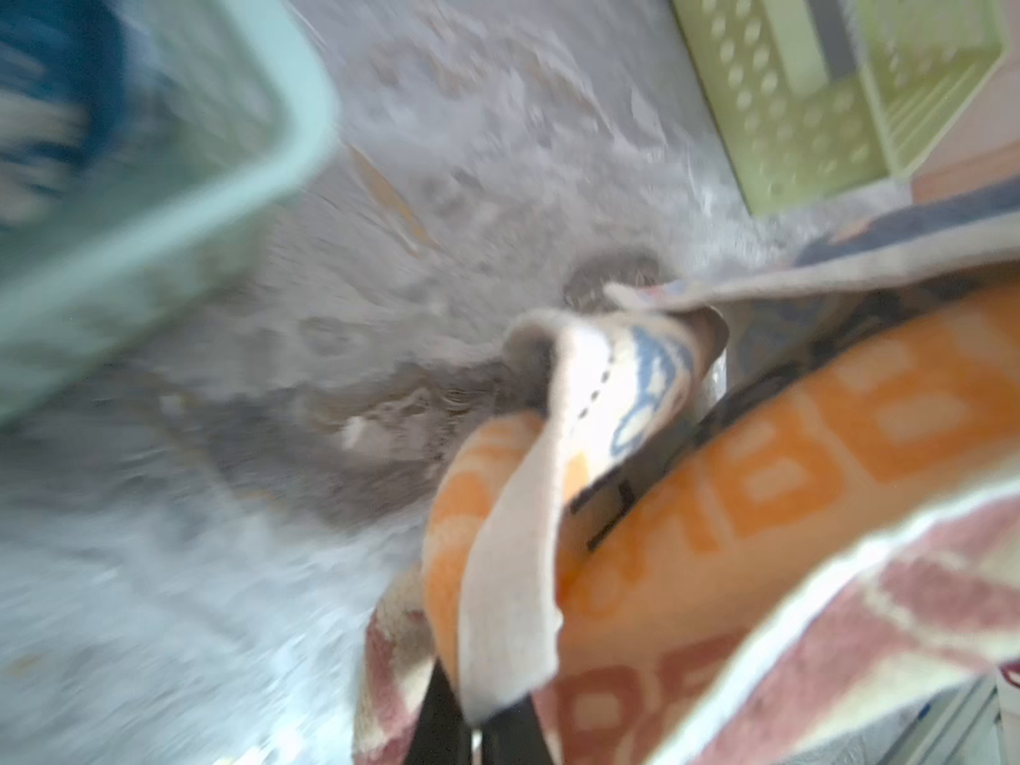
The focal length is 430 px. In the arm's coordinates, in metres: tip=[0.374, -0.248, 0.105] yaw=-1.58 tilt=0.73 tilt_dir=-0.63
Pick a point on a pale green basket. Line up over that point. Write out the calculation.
Pale green basket: pixel (832, 136)
Going straight down, the gripper lands at: (368, 548)
Offset right in the picture ≈ 0.255 m
Offset up in the picture ≈ 0.209 m
Picture right, in the arm's axes = (cos(yaw), sin(yaw)) = (cos(-1.58), sin(-1.58)) = (-0.009, -1.000)
Picture up, in the arm's axes = (-sin(yaw), cos(yaw)) = (1.000, -0.009)
Move = offset right * picture right + offset up * picture up = 0.255 * (-0.009, -1.000) + 0.209 * (1.000, -0.009) = (0.207, -0.257) m
Target = tip + move = (0.374, -0.248) + (0.207, -0.257) = (0.581, -0.505) m
Distance to move = sqrt(0.207^2 + (-0.257)^2) = 0.330 m
Already lined up (within 0.02 m)? 0.330 >= 0.02, so no
